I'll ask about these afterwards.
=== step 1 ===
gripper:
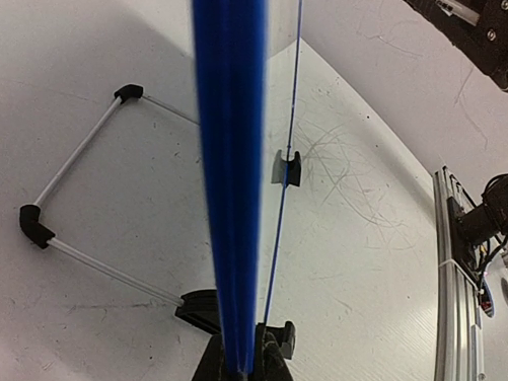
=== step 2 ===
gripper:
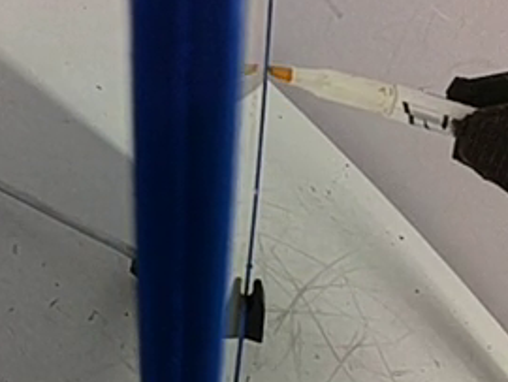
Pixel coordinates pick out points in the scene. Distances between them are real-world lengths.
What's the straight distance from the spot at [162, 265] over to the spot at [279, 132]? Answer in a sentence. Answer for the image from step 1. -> The spot at [162, 265] and the spot at [279, 132] are 0.22 metres apart.
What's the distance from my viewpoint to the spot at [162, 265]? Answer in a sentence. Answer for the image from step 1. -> Measured from the camera, the spot at [162, 265] is 0.21 metres away.
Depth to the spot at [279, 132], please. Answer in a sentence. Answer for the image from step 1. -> In camera coordinates, the spot at [279, 132] has a depth of 0.38 metres.
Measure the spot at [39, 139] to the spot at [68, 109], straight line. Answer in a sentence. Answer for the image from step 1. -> The Euclidean distance from the spot at [39, 139] to the spot at [68, 109] measures 0.04 metres.
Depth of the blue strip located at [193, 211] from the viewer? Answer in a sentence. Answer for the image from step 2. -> By my estimate, the blue strip located at [193, 211] is 0.04 metres from the camera.
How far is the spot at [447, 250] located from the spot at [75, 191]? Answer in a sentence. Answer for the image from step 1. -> The spot at [75, 191] lies at a distance from the spot at [447, 250] of about 0.51 metres.
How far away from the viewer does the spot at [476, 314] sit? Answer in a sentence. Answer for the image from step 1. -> Looking through the camera, the spot at [476, 314] is about 0.42 metres away.
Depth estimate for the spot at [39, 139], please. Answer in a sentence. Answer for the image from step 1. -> The spot at [39, 139] appears at a camera distance of 0.20 metres.
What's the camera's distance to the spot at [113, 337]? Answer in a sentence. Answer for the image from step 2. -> Looking through the camera, the spot at [113, 337] is about 0.27 metres away.
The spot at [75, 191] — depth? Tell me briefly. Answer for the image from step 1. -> The spot at [75, 191] sits 0.20 metres from the camera.
